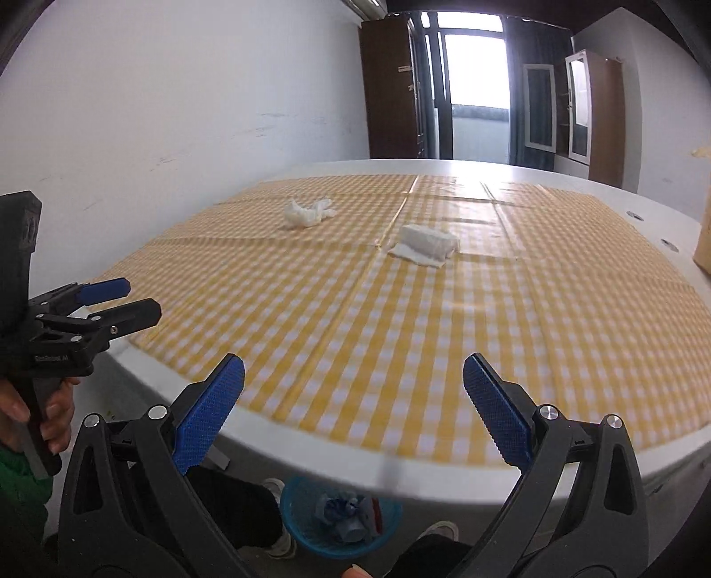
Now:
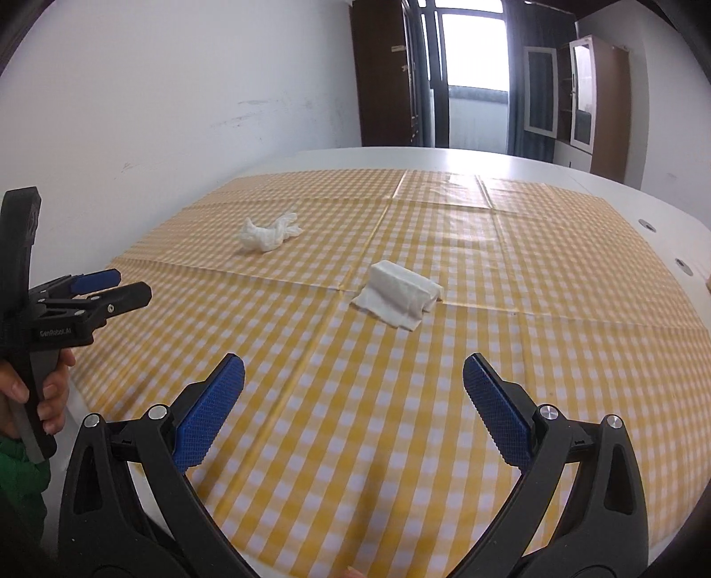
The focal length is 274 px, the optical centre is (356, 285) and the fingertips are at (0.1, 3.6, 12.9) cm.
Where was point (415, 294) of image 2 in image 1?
[439, 242]
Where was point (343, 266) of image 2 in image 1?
[376, 234]
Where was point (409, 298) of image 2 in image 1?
[435, 245]
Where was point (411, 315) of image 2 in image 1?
[436, 258]
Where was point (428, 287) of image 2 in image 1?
[449, 237]
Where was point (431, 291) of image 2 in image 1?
[451, 239]
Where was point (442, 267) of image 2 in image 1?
[456, 234]
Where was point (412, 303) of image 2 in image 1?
[437, 249]
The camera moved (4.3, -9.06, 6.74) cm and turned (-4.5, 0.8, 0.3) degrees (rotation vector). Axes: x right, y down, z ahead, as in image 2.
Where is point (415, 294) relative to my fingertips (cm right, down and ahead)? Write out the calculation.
In image 1: (439, 242)
Lens distortion: small
With the camera's turn undone = (439, 242) rotated by (4.5, -0.8, -0.3) degrees = (436, 219)
Shift in y = 219 − 294 = -75 px
Pixels from centre = 219 − 285 = -66 px
Depth = (focal length × move down − pixels from centre × move ahead) / shift = (274 × (-9.06) − (-66) × 6.74) / (-75) = (-2482.44 − (-444.84)) / (-75) = -2037.6 / (-75) = 27.2 cm
Right of the camera ≈ 6.0 cm
Down from the camera ≈ 1.0 cm
Offset = (right, down, depth) − fingertips = (6.0, 1.0, 27.2) − (0.1, 3.6, 12.9) = (5.9, -2.6, 14.3) cm
Between the fingers? no
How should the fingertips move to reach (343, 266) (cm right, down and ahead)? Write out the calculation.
In image 1: (376, 234)
Lens distortion: small
With the camera's turn undone = (376, 234) rotated by (4.5, -0.8, -0.3) degrees = (372, 211)
Shift in y = 211 − 266 = -55 px
Pixels from centre = 211 − 285 = -74 px
Depth = (focal length × move down − pixels from centre × move ahead) / shift = (274 × (-9.06) − (-74) × 6.74) / (-55) = (-2482.44 − (-498.76)) / (-55) = -1983.68 / (-55) = 36.1 cm
Right of the camera = (x − centre x) × depth / focal length = (343 − 356) × 36.1 / 274 = -1.7 cm
Down from the camera = (y − centre y) × depth / focal length = (266 − 285) × 36.1 / 274 = -2.5 cm
Offset = (right, down, depth) − fingertips = (-1.7, -2.5, 36.1) − (0.1, 3.6, 12.9) = (-1.8, -6.1, 23.2) cm
Between the fingers? no
